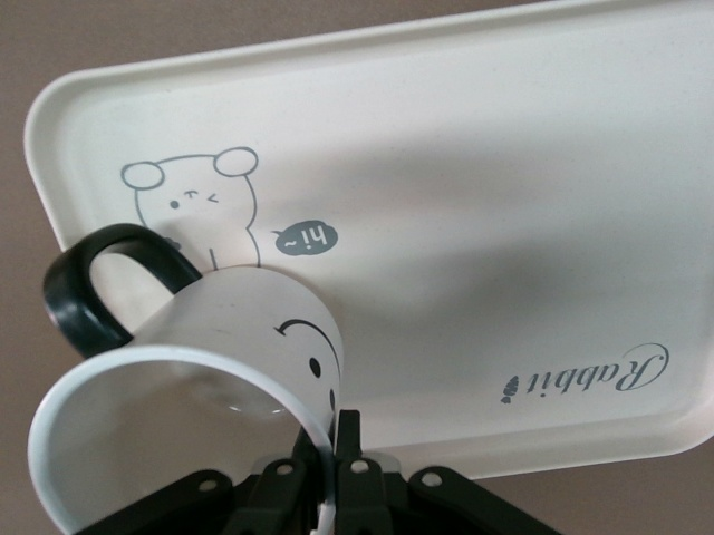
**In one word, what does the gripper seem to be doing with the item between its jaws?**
Grasping

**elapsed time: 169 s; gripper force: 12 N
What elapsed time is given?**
The elapsed time given is 169 s.

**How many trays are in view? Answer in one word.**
One

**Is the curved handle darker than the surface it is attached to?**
Yes, the handle is black while the body it is attached to is white.

**How far into the scene is the cup at pixel (241, 333), counting from the camera (meters)?**
roughly 0.138 m

**What's the range from the camera to the spot at pixel (531, 192) (meters)?**
roughly 0.194 m

**the depth at the cream tray at pixel (469, 168) (meters)?**
roughly 0.189 m

